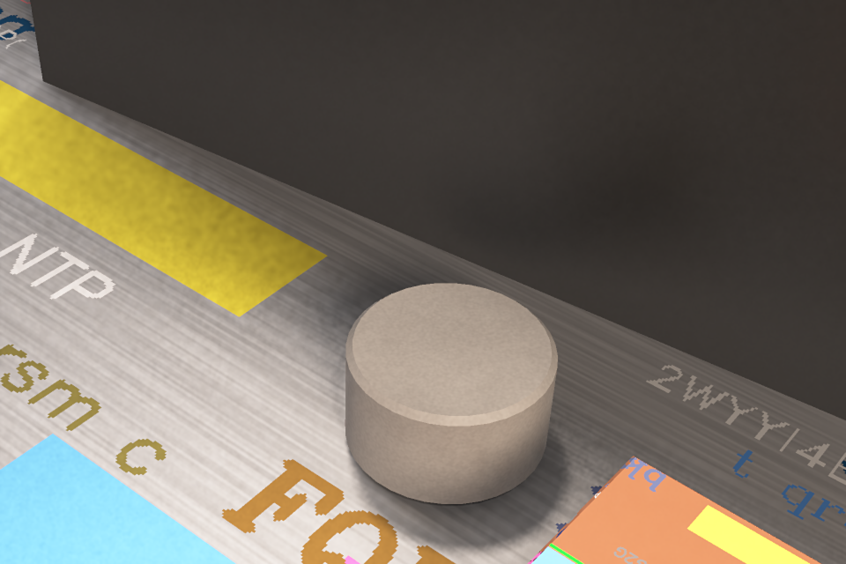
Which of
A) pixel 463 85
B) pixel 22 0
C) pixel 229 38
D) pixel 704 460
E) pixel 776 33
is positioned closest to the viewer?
pixel 776 33

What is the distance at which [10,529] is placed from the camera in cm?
25.1

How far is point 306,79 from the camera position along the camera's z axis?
0.321m

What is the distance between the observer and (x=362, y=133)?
0.320 meters

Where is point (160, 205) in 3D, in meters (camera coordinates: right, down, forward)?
(-0.067, -0.020, 0.335)

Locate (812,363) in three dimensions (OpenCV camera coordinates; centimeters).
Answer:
(8.4, 1.8, 28.1)

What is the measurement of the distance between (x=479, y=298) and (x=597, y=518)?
0.073m

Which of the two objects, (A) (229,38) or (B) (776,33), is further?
(A) (229,38)

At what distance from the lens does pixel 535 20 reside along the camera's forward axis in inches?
10.81

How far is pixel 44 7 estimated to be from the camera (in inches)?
14.26

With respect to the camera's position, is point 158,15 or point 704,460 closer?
point 704,460

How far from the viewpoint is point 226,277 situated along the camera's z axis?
12.34 inches

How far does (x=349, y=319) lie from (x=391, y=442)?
0.185 feet

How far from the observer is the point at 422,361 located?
0.257 metres

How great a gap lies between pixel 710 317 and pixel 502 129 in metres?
0.063

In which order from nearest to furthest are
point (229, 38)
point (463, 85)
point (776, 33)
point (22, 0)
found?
point (776, 33)
point (463, 85)
point (229, 38)
point (22, 0)

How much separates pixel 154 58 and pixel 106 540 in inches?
5.78

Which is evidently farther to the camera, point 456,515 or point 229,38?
point 229,38

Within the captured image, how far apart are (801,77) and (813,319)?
0.180 ft

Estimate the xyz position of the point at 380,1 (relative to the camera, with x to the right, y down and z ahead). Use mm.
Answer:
(-10, -63, 295)

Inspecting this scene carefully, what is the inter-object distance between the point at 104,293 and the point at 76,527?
2.81 inches

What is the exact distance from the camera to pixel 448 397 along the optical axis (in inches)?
9.81

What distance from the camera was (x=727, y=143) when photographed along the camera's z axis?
0.867ft
